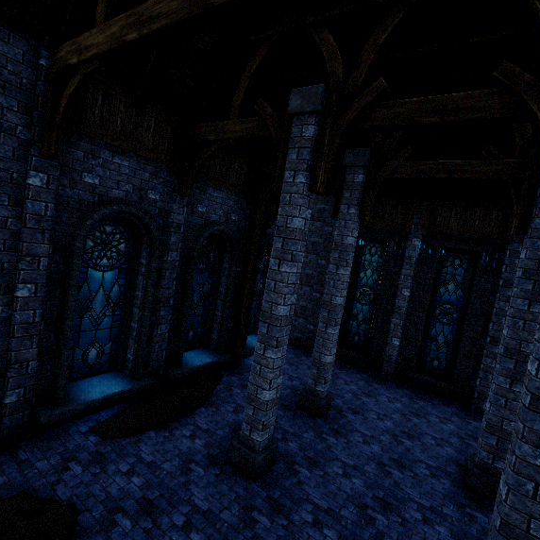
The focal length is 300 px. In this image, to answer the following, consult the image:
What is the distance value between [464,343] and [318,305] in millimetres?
5522

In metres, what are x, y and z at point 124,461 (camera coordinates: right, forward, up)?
(-2.73, 5.62, -3.58)

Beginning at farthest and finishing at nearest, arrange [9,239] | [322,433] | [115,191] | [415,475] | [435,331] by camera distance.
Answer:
1. [435,331]
2. [322,433]
3. [415,475]
4. [115,191]
5. [9,239]

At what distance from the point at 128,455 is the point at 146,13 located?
7088 mm

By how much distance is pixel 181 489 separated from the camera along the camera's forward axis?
524cm

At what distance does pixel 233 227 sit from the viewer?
9.65m

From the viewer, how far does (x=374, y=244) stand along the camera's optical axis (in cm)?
1282

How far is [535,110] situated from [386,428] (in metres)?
7.82

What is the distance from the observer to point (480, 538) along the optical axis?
211 inches

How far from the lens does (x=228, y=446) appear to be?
656cm

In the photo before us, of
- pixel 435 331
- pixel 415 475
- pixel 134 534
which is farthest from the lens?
pixel 435 331

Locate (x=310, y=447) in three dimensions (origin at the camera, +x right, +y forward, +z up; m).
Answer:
(0.93, 7.02, -4.08)

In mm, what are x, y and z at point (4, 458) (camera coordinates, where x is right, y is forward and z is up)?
(-4643, 5205, -3290)

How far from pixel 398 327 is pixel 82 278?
10.7 m

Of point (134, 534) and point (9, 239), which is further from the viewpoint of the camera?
point (9, 239)

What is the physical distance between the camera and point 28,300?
5.29m

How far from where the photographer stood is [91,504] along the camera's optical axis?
4661mm

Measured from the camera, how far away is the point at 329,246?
1340cm

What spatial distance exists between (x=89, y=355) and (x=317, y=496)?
222 inches

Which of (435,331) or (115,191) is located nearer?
(115,191)

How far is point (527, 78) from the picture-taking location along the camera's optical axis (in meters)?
3.95

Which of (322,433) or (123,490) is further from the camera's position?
(322,433)

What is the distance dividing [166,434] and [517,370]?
24.3 ft
